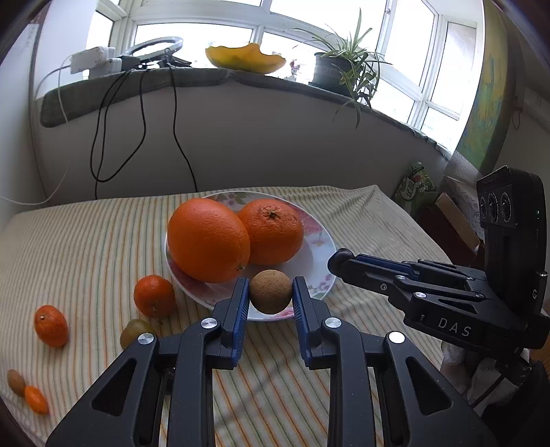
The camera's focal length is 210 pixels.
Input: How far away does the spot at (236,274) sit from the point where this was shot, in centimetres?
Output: 16.5
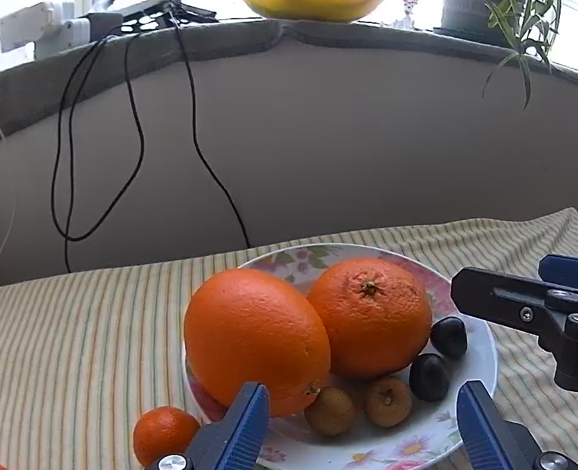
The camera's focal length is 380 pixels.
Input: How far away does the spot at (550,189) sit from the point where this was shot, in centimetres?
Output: 55.7
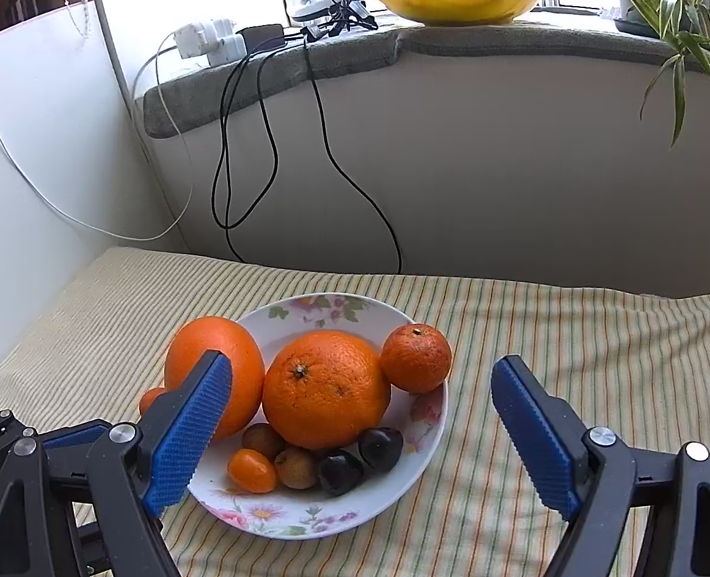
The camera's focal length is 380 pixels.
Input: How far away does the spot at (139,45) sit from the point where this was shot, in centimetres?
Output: 46.0
